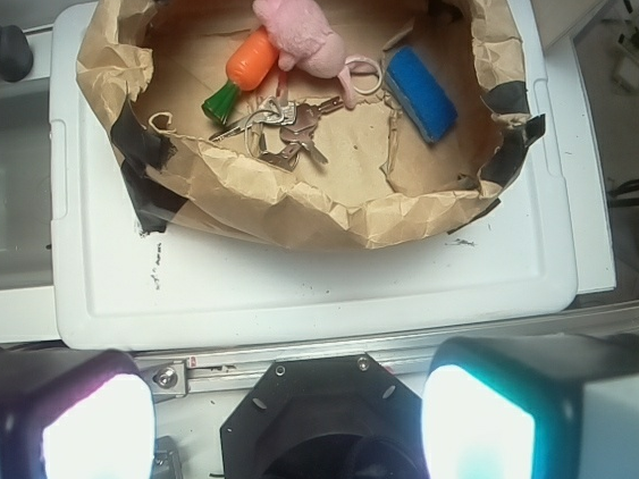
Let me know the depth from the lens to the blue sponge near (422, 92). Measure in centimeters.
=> It's roughly 27.4cm from the lens.
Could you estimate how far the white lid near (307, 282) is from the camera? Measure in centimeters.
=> The depth is 28.7cm.
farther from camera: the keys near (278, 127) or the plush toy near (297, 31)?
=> The more distant is the keys.
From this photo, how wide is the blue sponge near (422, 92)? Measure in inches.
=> Maybe 1.2in.
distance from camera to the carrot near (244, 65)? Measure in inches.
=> About 10.9in from the camera.
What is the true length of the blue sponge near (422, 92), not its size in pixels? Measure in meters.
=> Estimated 0.074m.
